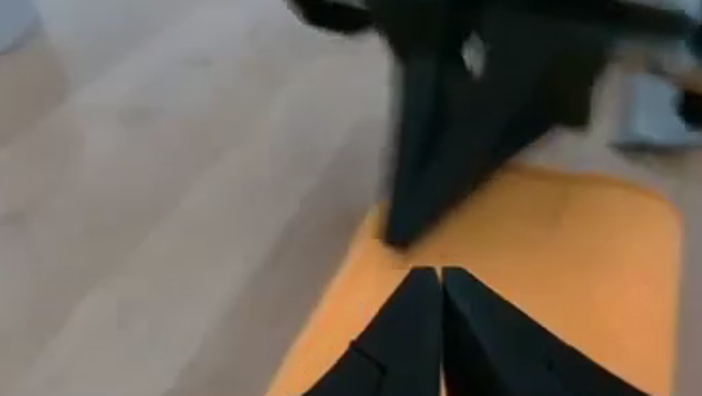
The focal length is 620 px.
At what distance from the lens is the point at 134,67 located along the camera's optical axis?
329mm

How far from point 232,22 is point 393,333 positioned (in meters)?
0.318

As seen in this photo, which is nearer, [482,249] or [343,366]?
[343,366]

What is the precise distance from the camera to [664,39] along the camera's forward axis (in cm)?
16.9

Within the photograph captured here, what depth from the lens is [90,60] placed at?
33.7 cm

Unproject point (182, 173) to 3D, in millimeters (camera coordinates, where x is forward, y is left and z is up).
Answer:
(266, 71, 11)

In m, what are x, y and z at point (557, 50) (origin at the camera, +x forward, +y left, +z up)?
(0.173, -0.059, 0.042)

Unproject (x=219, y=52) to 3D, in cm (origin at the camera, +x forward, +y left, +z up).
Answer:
(33.7, 7.1, 7.9)

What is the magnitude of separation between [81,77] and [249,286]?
6.85 inches

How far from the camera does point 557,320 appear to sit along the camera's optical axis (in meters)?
0.197

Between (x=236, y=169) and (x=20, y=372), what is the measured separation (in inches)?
4.30

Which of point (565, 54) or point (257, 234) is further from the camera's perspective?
point (257, 234)

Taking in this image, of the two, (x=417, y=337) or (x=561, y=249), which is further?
(x=561, y=249)

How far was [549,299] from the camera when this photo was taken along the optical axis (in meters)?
0.204

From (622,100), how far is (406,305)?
0.244 meters

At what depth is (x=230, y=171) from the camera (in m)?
0.265

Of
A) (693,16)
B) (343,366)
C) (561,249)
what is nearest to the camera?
(343,366)

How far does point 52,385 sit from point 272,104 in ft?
0.516

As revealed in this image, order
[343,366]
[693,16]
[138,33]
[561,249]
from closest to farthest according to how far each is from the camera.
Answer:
[343,366]
[693,16]
[561,249]
[138,33]

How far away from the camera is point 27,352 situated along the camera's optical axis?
203 mm

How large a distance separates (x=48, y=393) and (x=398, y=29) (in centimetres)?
15.4

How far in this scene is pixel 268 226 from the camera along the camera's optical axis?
240 mm

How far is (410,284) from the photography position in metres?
0.097
